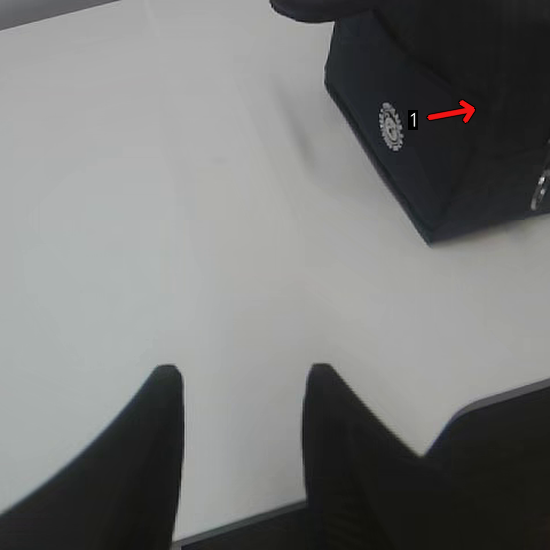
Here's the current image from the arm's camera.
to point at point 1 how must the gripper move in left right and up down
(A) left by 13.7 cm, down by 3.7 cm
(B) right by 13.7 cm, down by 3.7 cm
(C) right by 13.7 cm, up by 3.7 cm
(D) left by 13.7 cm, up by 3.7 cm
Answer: (C) right by 13.7 cm, up by 3.7 cm
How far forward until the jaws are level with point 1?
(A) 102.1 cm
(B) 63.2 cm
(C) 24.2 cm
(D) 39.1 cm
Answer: (C) 24.2 cm
